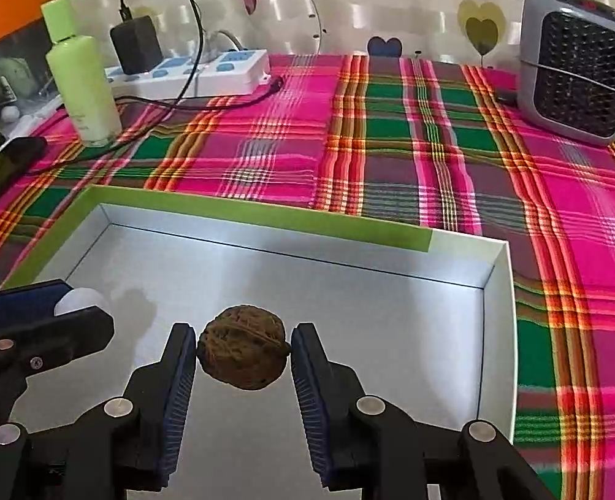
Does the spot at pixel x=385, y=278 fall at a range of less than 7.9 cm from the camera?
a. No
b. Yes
a.
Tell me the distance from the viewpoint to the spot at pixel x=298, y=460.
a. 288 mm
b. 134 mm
b.
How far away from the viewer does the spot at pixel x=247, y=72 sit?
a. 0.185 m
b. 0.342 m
b.
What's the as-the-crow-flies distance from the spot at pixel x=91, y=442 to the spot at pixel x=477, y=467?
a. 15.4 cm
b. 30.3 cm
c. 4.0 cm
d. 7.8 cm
d.
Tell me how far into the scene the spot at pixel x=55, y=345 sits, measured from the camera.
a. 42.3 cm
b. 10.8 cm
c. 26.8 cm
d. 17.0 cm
b.
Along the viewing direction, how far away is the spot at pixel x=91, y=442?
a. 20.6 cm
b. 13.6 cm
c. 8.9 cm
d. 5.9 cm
d.
